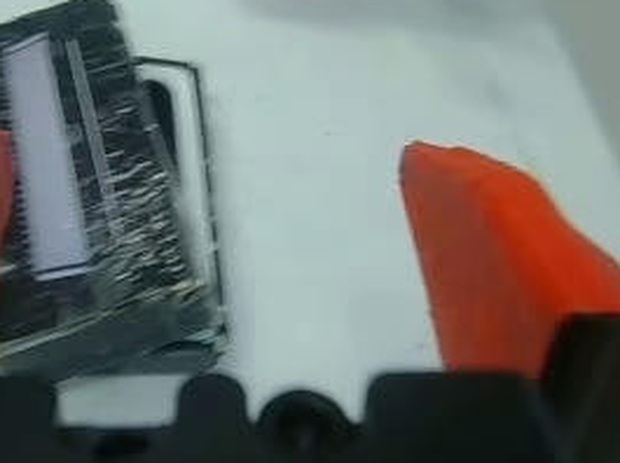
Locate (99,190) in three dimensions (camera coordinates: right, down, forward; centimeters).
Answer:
(-5.1, -1.0, 16.4)

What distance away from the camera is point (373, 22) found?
0.35m

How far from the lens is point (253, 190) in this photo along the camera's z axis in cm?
26.2

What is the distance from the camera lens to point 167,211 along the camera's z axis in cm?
16.1

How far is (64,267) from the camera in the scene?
154mm

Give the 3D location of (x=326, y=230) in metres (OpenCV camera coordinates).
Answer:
(0.006, 0.000, 0.265)

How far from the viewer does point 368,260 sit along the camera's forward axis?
264mm

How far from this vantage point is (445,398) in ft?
0.20

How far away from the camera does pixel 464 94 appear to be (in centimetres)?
34.1

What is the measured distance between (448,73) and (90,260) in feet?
0.78

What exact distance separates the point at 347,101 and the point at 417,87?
41 millimetres

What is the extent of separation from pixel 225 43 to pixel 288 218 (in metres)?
0.09

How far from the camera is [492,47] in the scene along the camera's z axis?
0.37 meters

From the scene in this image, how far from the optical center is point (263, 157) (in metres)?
0.27

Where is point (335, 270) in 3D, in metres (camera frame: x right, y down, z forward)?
(0.009, 0.014, 0.256)

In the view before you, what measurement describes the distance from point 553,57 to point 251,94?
7.06 inches
